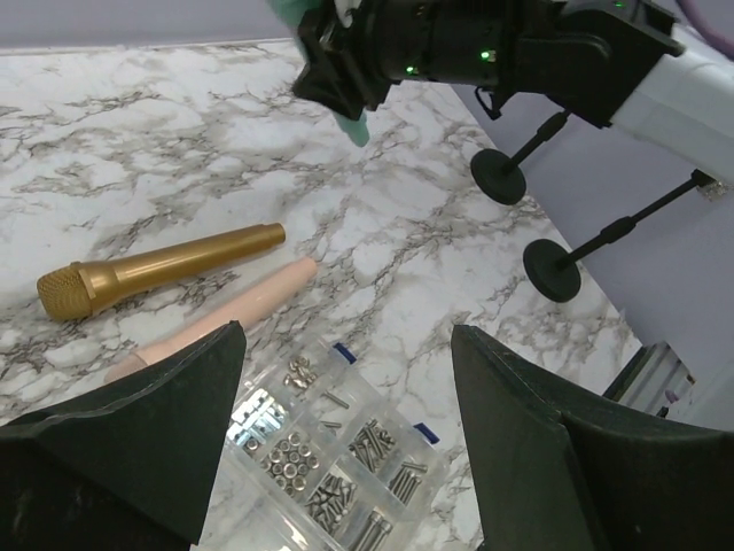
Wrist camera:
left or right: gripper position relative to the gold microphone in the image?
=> right
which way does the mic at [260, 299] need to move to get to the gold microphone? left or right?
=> left
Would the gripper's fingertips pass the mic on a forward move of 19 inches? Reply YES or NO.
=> YES
